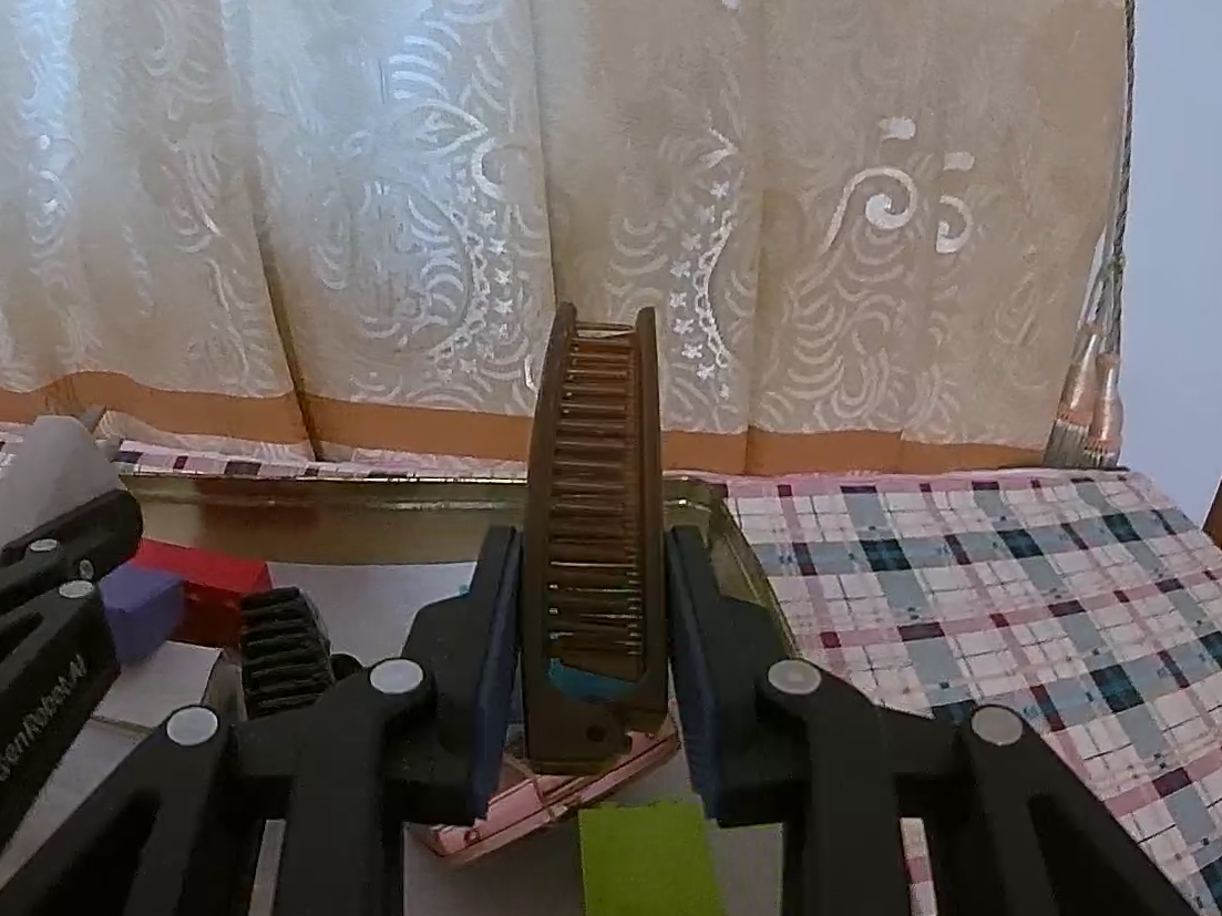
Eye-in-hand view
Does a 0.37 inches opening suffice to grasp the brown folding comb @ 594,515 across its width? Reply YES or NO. NO
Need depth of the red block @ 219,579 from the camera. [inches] 8.3 inches
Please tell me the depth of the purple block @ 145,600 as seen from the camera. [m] 0.178 meters
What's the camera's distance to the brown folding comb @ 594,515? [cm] 11.5 centimeters
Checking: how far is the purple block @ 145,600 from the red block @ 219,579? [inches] 1.4 inches
